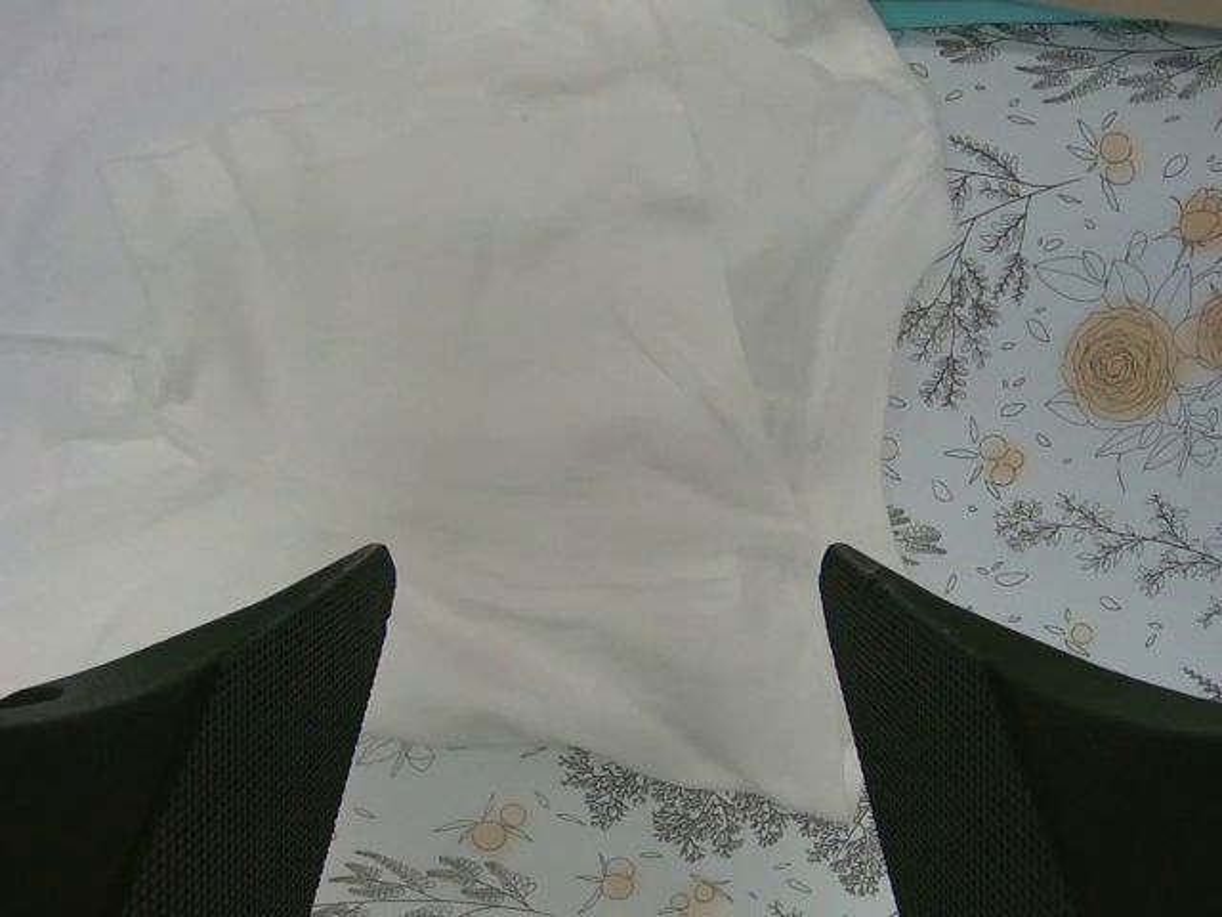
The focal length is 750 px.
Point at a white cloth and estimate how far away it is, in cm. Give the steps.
Position in the image: (531, 314)
Endpoints: (148, 298), (881, 414)
Size in the image = √((881 - 148)² + (414 - 298)²) = 742 px
Physical size ≈ 24.4 cm
Depth = focal length · physical size / size in the image = 750 · 24.4 / 742 = 24.7 cm
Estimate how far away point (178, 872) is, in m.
0.08
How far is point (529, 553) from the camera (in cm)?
25.0
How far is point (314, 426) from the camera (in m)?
0.25
